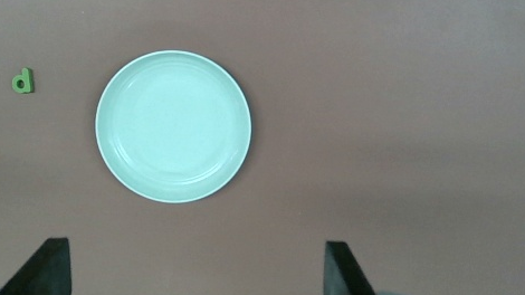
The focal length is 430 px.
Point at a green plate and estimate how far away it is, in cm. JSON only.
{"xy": [173, 126], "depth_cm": 57.2}
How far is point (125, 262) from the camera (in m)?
0.605
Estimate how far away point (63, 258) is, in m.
0.144
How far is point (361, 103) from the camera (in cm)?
57.0
